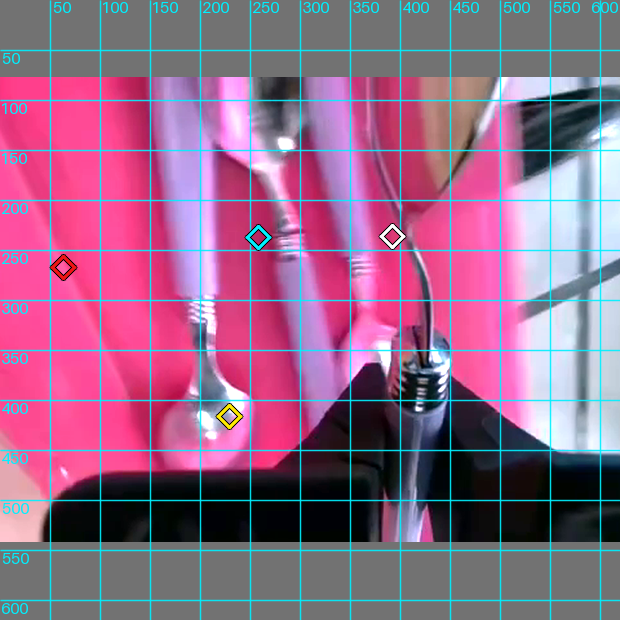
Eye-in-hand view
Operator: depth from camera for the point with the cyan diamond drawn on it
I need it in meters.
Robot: 0.151
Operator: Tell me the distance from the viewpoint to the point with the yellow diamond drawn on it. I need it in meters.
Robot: 0.156
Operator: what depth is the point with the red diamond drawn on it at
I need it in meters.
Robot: 0.136
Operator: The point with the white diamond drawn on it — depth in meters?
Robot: 0.163
